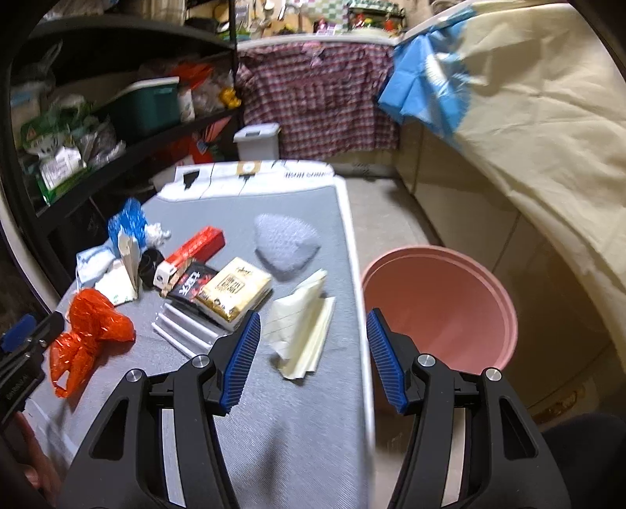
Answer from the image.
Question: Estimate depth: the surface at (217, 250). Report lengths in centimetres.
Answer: 33.4 cm

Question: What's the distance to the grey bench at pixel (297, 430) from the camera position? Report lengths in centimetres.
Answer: 15.2 cm

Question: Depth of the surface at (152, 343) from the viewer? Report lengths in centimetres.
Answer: 21.1 cm

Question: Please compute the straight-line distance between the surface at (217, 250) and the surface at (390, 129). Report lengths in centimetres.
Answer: 110.1 cm

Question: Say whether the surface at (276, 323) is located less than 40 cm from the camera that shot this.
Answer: yes

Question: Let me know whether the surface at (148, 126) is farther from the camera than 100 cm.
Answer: no

